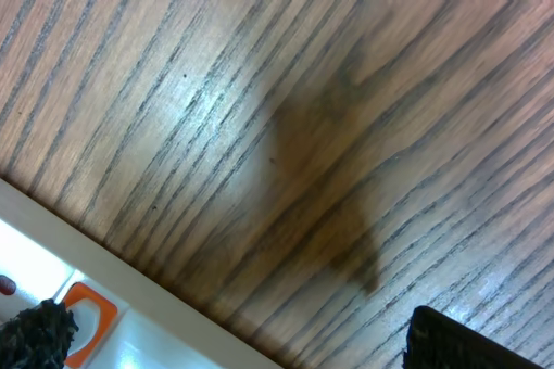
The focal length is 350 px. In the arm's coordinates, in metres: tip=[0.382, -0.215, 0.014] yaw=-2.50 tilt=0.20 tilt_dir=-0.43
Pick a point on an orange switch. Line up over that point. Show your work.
Orange switch: at (89, 318)
Going straight down, the gripper lands at: (245, 283)
Error right in the picture ≈ -0.044 m
Error up in the picture ≈ -0.003 m
Picture right, in the arm's axes = (cos(yaw), sin(yaw)) = (cos(-2.50), sin(-2.50)) = (-0.801, -0.598)
Picture up, in the arm's axes = (-sin(yaw), cos(yaw)) = (0.598, -0.801)
Move = error right · picture right + error up · picture up = -0.044 · (-0.801, -0.598) + (-0.003) · (0.598, -0.801) = (0.033, 0.029) m
New position = tip + move = (0.382, -0.215) + (0.033, 0.029) = (0.415, -0.186) m
Distance to move = √(0.033² + 0.029²) = 0.044 m
Lined up before moving (within 0.02 m)? 0.044 ≥ 0.02, so no
